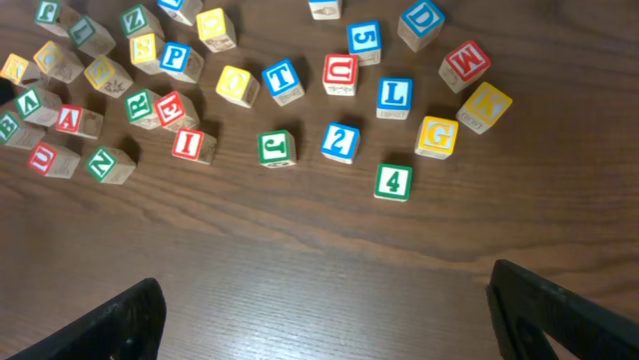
What side-to-side motion aligns the claw with the block near 489,103? (in cm)

15.1 right

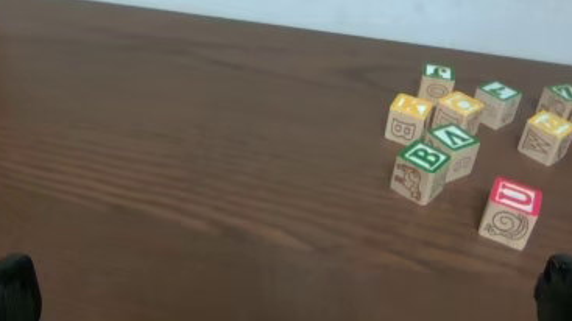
What side-to-side motion aligns the claw with the block near 510,214? (in cm)

14.5 right

